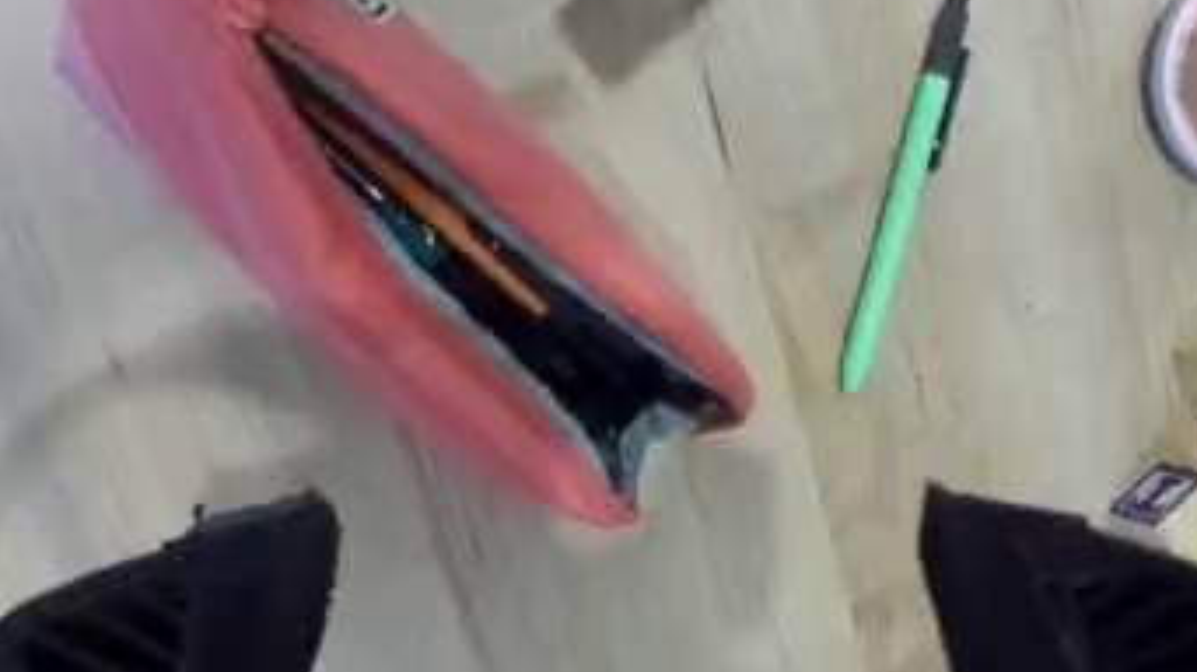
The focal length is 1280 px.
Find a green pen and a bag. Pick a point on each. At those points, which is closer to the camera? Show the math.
Green pen: at (922, 152), depth ~ 44.5 cm
Bag: at (414, 229), depth ~ 34.3 cm
Compare the depths: 34.3 < 44.5
Answer: bag
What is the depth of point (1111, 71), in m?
0.466
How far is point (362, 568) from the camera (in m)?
0.429
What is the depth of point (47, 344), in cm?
39.6
